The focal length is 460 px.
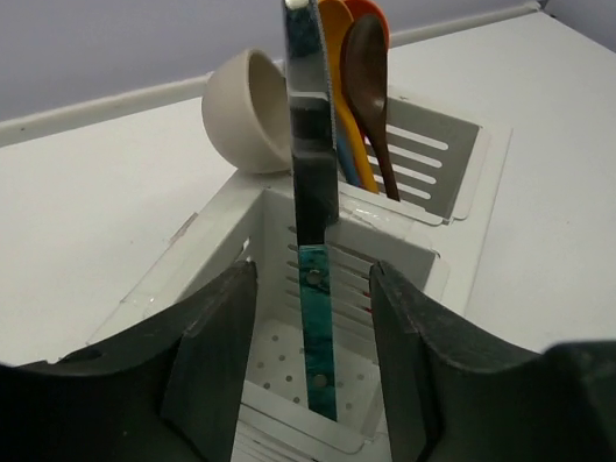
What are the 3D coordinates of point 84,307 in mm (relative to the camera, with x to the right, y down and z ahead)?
(-138, 47, 289)

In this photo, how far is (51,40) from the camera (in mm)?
387

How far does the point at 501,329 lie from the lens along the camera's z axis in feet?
0.986

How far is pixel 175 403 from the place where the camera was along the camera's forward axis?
3.03 inches

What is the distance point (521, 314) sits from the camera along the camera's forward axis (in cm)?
30.9

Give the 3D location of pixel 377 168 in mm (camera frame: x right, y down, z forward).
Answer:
(39, -35, 250)

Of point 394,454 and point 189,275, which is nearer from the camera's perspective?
point 394,454

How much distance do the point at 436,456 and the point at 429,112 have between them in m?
0.194

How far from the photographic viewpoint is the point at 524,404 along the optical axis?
0.042m

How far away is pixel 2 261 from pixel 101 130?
139 millimetres

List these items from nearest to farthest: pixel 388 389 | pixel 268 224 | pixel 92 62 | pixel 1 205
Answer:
1. pixel 388 389
2. pixel 268 224
3. pixel 1 205
4. pixel 92 62

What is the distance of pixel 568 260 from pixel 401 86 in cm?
24.4

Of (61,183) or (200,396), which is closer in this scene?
(200,396)

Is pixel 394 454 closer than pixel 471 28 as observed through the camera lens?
Yes

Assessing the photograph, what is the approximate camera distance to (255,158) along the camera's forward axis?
0.581 ft

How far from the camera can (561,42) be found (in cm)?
57.7

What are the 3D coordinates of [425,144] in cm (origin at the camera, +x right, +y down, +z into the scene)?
(6.4, -4.7, 24.2)

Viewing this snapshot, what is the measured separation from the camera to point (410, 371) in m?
0.083

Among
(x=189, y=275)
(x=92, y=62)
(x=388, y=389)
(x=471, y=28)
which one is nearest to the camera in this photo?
(x=388, y=389)

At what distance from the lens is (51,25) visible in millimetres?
378

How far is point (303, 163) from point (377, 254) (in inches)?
2.33

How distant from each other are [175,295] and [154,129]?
0.283 m

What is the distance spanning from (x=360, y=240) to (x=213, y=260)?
0.057 meters
